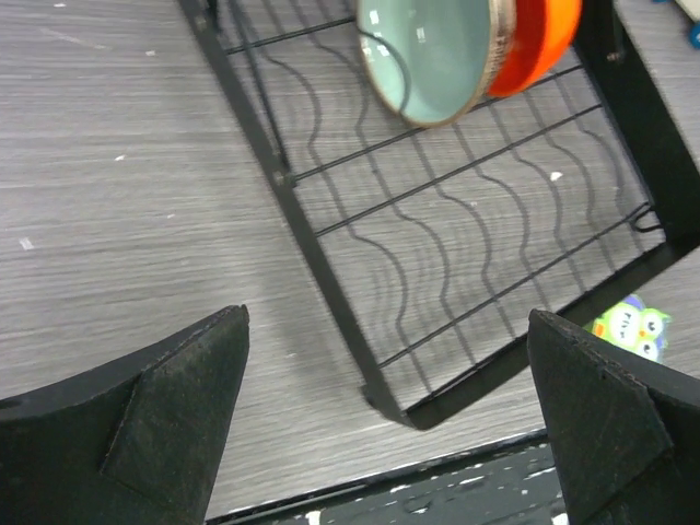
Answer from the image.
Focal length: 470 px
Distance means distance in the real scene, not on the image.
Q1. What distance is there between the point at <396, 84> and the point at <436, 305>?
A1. 15.7 centimetres.

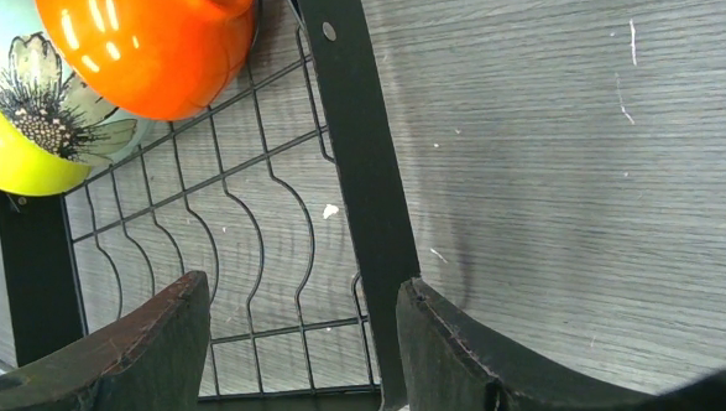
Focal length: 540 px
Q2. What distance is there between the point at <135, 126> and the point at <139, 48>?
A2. 7.2 centimetres.

